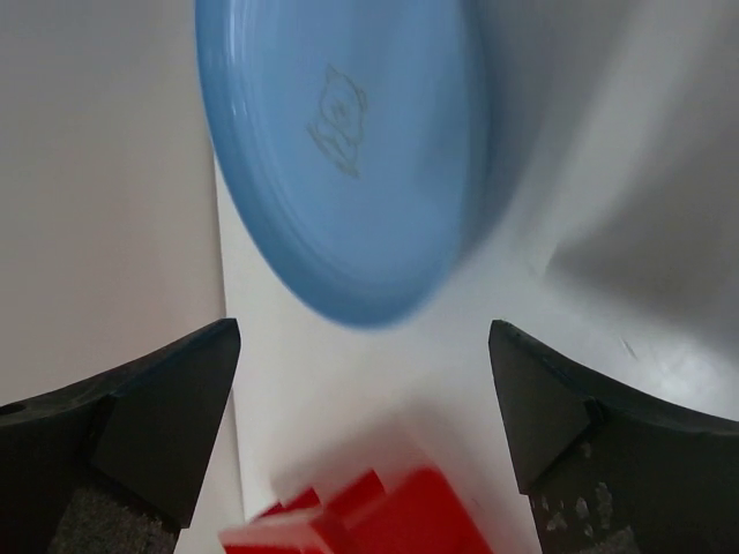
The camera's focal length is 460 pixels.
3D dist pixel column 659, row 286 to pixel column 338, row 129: 16 cm
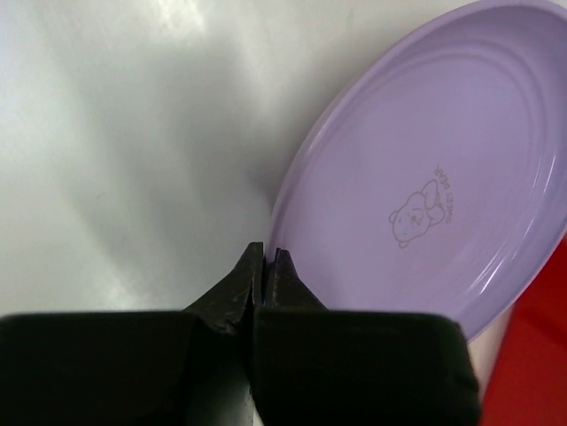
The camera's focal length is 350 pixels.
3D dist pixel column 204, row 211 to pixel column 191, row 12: 8 cm
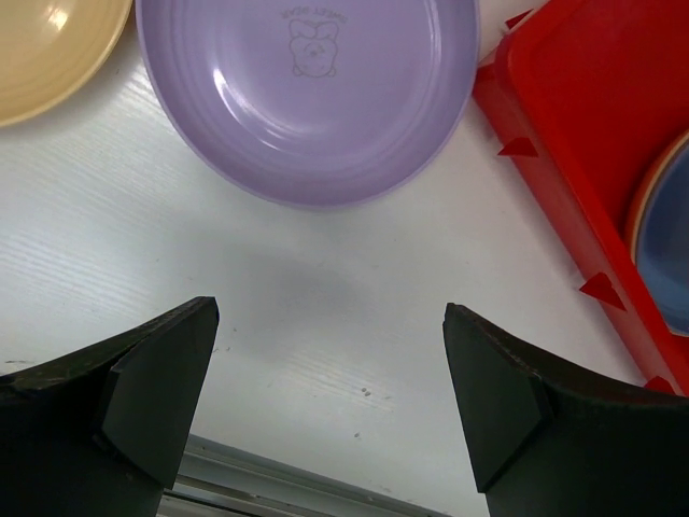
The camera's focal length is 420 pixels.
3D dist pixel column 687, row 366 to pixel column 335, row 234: 28 cm
